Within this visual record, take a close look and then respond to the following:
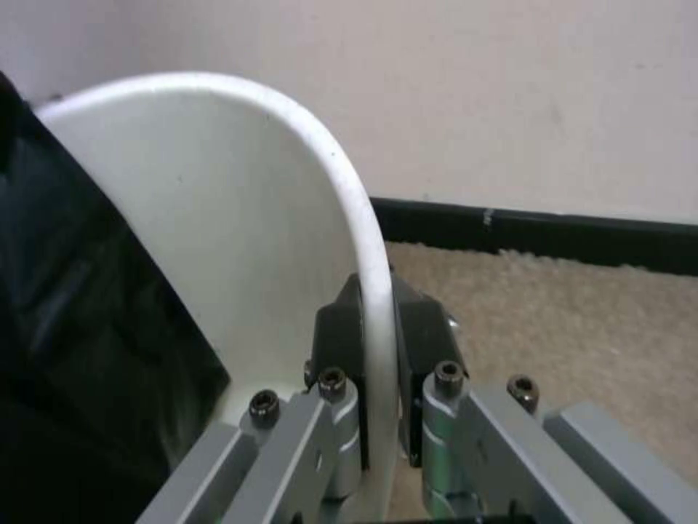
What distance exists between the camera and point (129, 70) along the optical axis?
499 millimetres

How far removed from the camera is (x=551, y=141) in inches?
14.56

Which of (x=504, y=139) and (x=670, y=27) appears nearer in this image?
(x=670, y=27)

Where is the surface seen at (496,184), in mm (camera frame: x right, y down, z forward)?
(178, -70, 421)

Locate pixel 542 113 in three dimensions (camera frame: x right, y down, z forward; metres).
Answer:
(0.197, -0.114, 0.355)

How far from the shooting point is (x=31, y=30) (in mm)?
505

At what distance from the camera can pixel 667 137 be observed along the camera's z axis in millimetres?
330

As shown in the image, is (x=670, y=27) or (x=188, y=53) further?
(x=188, y=53)

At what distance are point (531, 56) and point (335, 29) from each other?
0.642 ft

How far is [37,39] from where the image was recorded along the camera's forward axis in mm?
513

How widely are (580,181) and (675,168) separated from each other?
0.08 metres

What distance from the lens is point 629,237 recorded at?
0.40 meters

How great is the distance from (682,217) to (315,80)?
421 mm

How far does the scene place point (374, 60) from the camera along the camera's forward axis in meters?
0.38

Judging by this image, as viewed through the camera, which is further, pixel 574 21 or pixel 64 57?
pixel 64 57

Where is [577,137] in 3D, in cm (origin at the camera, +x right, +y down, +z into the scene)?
(23.6, -9.6, 35.9)

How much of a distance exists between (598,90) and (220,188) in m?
0.34

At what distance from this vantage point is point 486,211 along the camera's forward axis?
444mm

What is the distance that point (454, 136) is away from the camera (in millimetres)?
403

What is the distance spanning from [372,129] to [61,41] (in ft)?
1.53

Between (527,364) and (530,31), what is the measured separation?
249 millimetres
